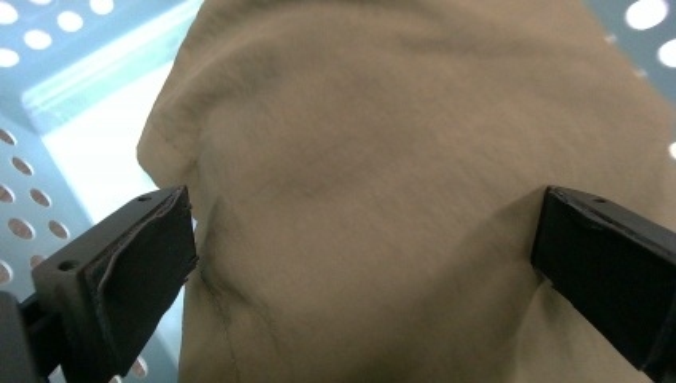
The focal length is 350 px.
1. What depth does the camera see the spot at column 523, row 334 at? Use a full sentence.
The scene depth at the spot at column 523, row 334 is 88 millimeters.
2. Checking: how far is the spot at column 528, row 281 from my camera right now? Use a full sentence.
The image puts the spot at column 528, row 281 at a depth of 88 millimeters.
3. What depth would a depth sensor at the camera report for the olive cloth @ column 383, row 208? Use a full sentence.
Seen from the camera, the olive cloth @ column 383, row 208 lies at a depth of 85 millimeters.
